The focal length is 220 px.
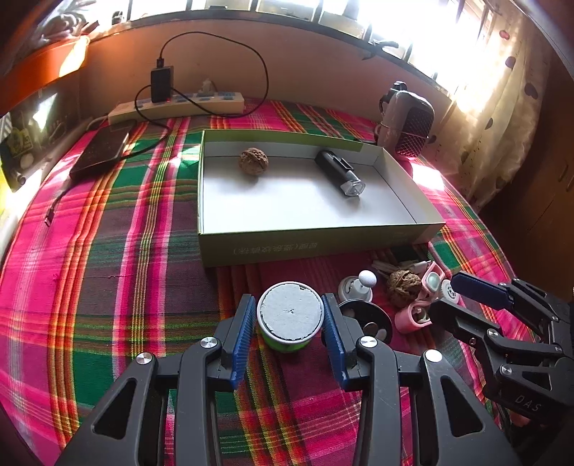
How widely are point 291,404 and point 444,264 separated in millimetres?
214

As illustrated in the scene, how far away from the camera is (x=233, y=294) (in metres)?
0.139

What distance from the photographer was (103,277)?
4.67 inches

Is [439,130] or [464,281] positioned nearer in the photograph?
[464,281]

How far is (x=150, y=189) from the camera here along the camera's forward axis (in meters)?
0.179

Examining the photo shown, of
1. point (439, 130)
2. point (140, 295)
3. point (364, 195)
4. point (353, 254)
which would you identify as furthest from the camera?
point (439, 130)

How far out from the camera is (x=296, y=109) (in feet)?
1.365

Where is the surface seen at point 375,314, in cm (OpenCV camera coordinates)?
(5.5, 4.4, 12.4)

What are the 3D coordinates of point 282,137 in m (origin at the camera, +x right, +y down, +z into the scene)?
(-0.005, -0.120, 0.230)

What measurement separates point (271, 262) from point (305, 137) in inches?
6.35

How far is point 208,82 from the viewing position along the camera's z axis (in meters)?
0.311

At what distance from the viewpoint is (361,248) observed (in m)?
0.180

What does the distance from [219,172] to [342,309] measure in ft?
0.569

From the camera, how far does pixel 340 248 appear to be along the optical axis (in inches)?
6.67

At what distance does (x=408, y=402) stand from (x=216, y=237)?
171 millimetres

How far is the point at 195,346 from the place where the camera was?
0.074 meters

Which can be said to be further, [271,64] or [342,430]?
[271,64]
